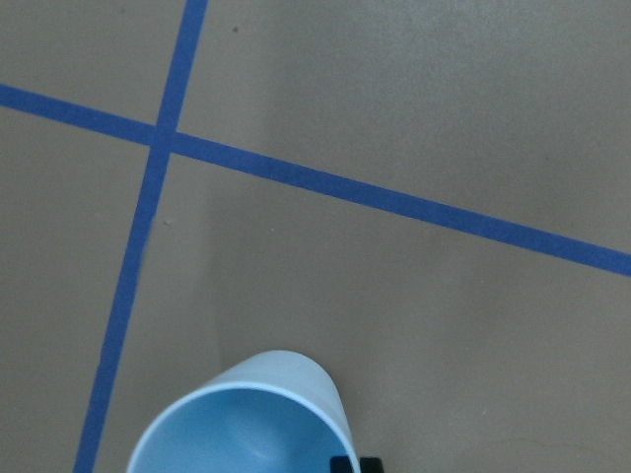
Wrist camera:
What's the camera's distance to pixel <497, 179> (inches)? About 8.2in from the camera.
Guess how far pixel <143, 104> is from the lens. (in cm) It's roughly 21.2cm from the lens.
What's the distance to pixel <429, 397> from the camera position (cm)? Its depth is about 21.6cm.
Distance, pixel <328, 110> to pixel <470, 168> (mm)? roughly 70mm
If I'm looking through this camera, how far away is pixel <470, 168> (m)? Approximately 0.208m.
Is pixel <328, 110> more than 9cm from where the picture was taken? yes
